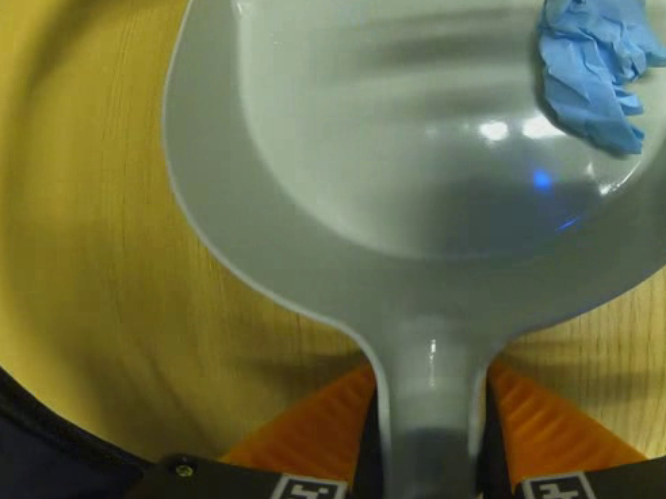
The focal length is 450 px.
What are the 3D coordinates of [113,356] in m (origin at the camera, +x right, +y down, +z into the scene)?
(-0.136, 0.074, 0.240)

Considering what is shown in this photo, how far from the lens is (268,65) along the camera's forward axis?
0.554 ft

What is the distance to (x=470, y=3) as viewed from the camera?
5.33 inches

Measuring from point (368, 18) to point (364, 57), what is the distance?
0.064 feet

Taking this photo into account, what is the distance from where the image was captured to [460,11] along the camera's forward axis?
5.41 inches

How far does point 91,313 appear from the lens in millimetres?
244

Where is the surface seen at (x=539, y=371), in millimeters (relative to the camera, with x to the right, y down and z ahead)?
(72, 52, 144)

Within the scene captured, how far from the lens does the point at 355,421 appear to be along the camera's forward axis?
0.359ft

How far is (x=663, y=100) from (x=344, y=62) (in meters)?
0.118

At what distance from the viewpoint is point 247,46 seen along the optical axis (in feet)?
0.564

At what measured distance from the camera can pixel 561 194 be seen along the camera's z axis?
13.1 cm

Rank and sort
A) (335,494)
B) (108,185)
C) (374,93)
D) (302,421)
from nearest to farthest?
(335,494) → (302,421) → (374,93) → (108,185)

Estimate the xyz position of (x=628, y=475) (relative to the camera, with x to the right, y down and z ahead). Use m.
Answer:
(0.054, 0.053, 0.062)

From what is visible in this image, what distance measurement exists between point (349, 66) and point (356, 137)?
1.26 inches

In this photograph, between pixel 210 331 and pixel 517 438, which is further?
pixel 210 331

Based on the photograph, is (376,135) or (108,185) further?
(108,185)

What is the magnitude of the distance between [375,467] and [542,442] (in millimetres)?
40

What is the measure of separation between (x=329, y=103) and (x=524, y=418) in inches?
5.41

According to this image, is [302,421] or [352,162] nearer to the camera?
[302,421]

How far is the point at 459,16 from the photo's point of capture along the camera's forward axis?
138 mm

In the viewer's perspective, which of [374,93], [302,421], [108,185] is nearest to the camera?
[302,421]

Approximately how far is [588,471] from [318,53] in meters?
0.176

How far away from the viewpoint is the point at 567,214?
5.13 inches
